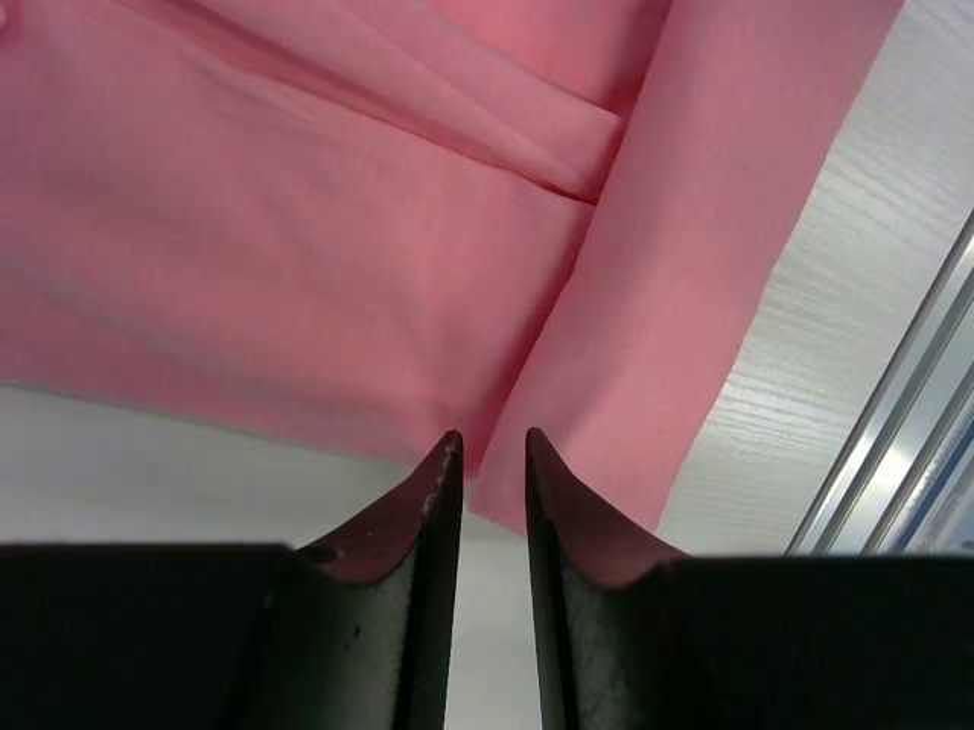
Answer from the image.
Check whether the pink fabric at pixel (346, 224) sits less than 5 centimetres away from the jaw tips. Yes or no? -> No.
